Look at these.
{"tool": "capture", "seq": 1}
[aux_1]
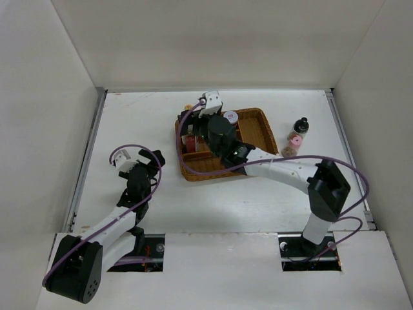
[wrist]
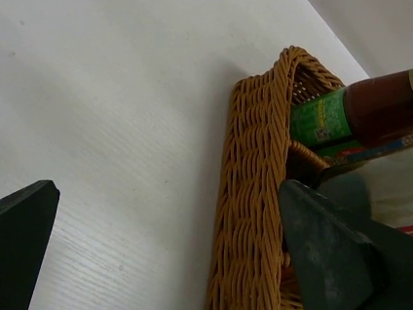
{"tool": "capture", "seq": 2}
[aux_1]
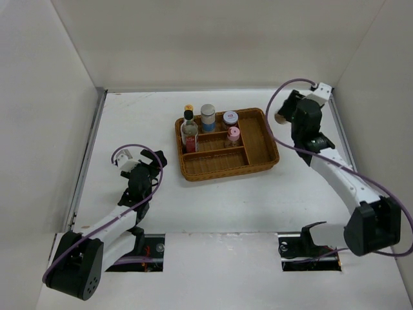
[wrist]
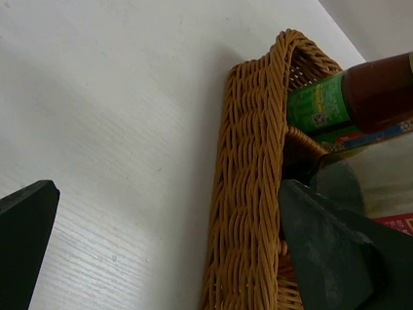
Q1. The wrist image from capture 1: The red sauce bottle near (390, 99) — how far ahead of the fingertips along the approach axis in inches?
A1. About 4.3 inches.

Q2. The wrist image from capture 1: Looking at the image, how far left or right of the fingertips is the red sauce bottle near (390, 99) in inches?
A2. Right: 6.0 inches.

